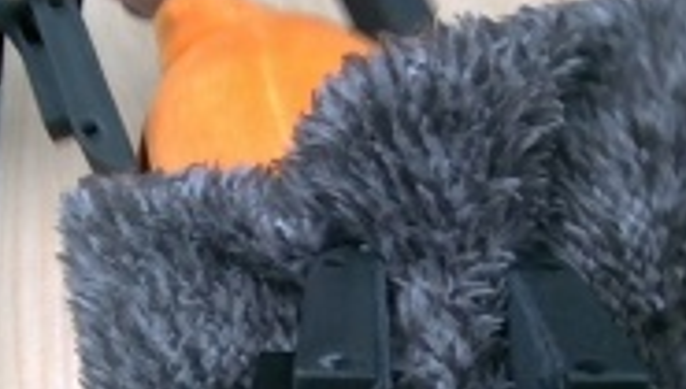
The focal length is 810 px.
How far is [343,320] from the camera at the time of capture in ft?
0.260

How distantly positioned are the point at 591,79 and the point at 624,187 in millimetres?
13

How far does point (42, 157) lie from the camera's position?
33.4 cm

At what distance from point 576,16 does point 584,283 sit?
3.1 cm

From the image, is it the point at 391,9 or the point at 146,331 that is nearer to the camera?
the point at 146,331

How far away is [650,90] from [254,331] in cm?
5.4

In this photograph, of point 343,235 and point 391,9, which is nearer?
point 343,235

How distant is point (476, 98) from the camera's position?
9.1cm

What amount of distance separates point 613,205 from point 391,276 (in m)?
0.028

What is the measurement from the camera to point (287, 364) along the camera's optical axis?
3.33 inches

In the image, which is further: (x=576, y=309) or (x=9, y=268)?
(x=9, y=268)

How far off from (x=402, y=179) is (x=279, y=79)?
0.053m

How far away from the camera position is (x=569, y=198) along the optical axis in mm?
95

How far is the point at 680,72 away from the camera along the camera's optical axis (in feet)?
0.308

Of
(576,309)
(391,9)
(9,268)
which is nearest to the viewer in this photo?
(576,309)

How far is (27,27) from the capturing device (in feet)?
0.521

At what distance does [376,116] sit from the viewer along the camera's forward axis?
9.1cm

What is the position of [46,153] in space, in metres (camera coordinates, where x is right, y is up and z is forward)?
(-0.122, 0.016, 0.336)

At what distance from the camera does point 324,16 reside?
0.398m

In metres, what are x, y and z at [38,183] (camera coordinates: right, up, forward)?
(-0.121, 0.004, 0.322)

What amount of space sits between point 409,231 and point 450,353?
15 mm

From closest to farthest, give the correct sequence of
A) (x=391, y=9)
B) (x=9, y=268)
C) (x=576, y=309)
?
(x=576, y=309), (x=391, y=9), (x=9, y=268)

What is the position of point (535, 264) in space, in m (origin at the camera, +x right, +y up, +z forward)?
(0.022, -0.008, 0.092)
